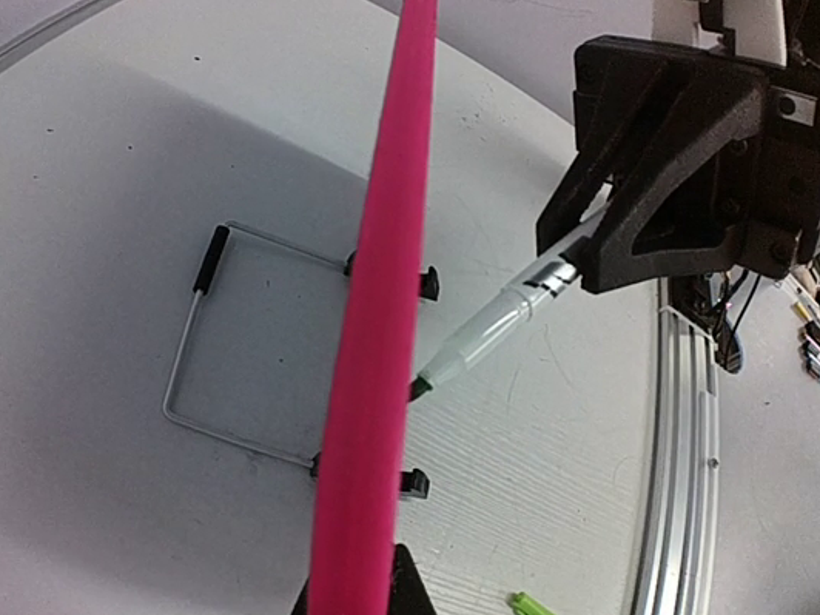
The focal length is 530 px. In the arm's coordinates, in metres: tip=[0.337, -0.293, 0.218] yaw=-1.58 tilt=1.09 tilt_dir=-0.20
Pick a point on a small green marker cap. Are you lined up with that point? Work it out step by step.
Small green marker cap: pixel (523, 604)
Where the gripper would land if it went straight down: (237, 590)
Gap right in the picture ≈ 0.191 m
Gap up in the picture ≈ -0.009 m
Picture right, in the arm's axes = (cos(yaw), sin(yaw)) = (cos(-1.58), sin(-1.58)) = (-0.009, -1.000)
Picture up, in the arm's axes = (-sin(yaw), cos(yaw)) = (1.000, -0.009)
Move = gap right · picture right + gap up · picture up = 0.191 · (-0.009, -1.000) + (-0.009) · (1.000, -0.009) = (-0.011, -0.191) m
New position = tip + move = (0.337, -0.293) + (-0.011, -0.191) = (0.326, -0.484) m
Distance to move = √((-0.011)² + (-0.191)²) = 0.191 m
Lined up (within 0.02 m)? 0.191 ≥ 0.02, so no
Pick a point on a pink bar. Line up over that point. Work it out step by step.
Pink bar: pixel (347, 535)
Where the gripper would land if it went straight down: (237, 590)
Gap right in the picture ≈ -0.021 m (measured parallel to the ground, though from here the point appears right of the landing spot)
Gap up in the picture ≈ -0.003 m
Picture right, in the arm's axes = (cos(yaw), sin(yaw)) = (cos(-1.58), sin(-1.58)) = (-0.009, -1.000)
Picture up, in the arm's axes = (-sin(yaw), cos(yaw)) = (1.000, -0.009)
Move = gap right · picture right + gap up · picture up = -0.021 · (-0.009, -1.000) + (-0.003) · (1.000, -0.009) = (-0.003, 0.021) m
New position = tip + move = (0.337, -0.293) + (-0.003, 0.021) = (0.334, -0.272) m
Distance to move = √((-0.003)² + 0.021²) = 0.021 m
Lined up before moving (within 0.02 m)? 0.021 ≥ 0.02, so no
